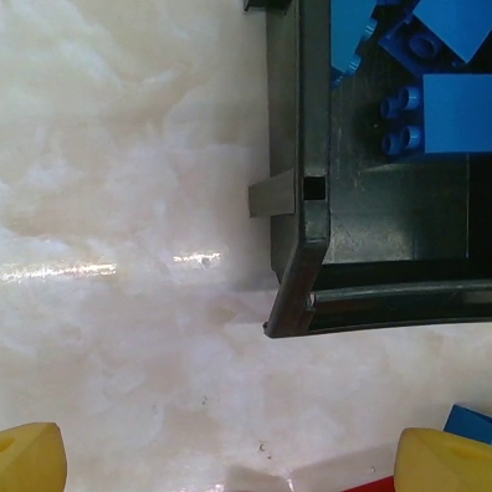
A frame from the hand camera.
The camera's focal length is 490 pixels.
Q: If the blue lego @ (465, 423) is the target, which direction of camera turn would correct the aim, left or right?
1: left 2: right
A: 2
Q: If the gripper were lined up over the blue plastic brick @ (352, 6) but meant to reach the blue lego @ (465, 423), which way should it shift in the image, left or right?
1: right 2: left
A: 1
